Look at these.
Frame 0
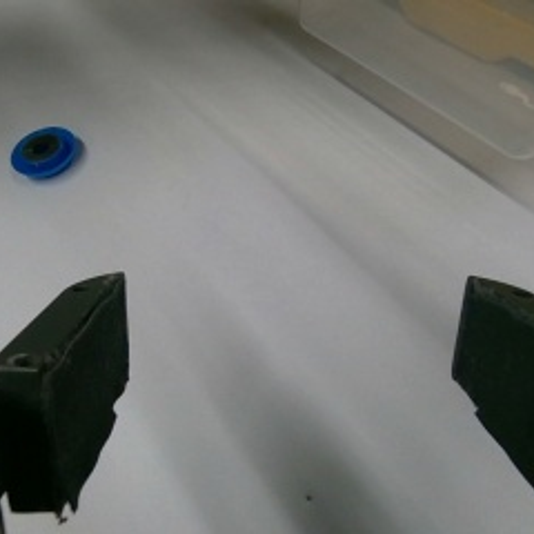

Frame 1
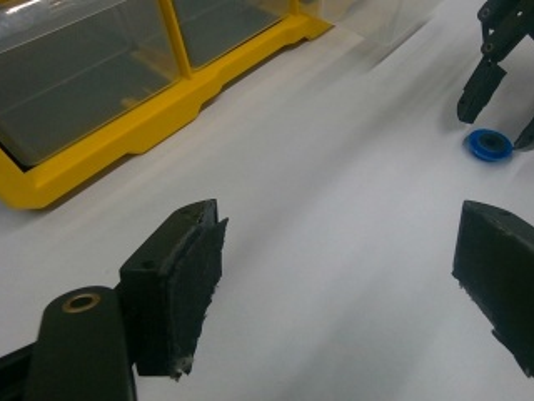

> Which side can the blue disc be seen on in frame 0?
left
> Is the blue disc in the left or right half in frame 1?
right
